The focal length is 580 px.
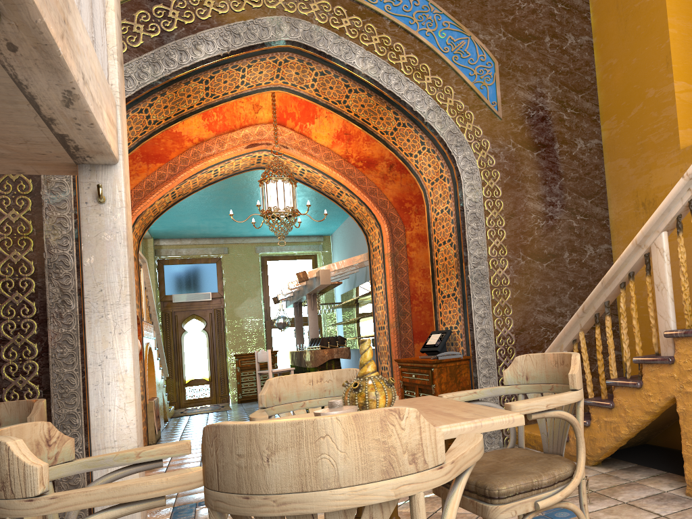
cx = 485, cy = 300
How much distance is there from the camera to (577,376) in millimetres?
2680

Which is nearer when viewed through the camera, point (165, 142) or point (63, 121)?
point (63, 121)

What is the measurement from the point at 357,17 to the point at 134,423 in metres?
4.75

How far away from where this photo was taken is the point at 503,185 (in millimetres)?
6735

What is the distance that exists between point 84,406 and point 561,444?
425cm

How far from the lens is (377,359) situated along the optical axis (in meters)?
10.2

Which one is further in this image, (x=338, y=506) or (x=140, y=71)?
(x=140, y=71)

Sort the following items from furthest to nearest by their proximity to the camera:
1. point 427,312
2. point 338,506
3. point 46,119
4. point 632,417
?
point 427,312 > point 632,417 > point 46,119 > point 338,506

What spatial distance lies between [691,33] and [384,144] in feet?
12.5

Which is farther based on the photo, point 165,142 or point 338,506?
point 165,142

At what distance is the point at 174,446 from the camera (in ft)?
7.34

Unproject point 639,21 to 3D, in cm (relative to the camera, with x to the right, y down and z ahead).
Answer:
(173, -322, 664)

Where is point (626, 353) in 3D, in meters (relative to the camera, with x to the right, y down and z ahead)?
(1.18, 0.43, 4.75)

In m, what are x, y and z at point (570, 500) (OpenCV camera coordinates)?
(0.66, 1.48, 4.27)

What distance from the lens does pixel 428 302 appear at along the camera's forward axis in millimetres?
9610

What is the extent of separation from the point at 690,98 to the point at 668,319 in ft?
10.6

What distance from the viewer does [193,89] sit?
230 inches

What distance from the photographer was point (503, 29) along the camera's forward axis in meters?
6.90

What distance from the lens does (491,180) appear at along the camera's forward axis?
6.67 meters

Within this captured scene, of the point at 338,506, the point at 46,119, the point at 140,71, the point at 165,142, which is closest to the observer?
the point at 338,506

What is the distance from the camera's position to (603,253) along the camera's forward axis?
726cm

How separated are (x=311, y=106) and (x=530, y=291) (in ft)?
15.4

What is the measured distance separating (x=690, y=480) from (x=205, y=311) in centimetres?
1452
